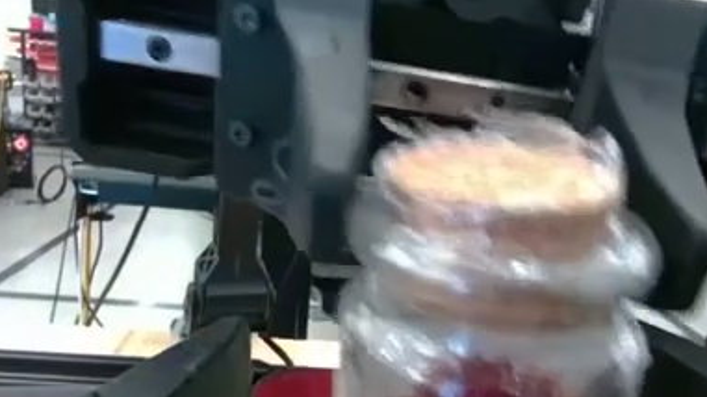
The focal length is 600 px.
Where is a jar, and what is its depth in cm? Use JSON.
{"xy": [492, 368], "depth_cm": 6.8}
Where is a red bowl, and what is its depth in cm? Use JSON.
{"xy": [295, 392], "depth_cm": 60.6}
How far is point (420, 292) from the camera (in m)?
0.067
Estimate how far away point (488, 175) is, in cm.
6.9
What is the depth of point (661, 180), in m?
0.081
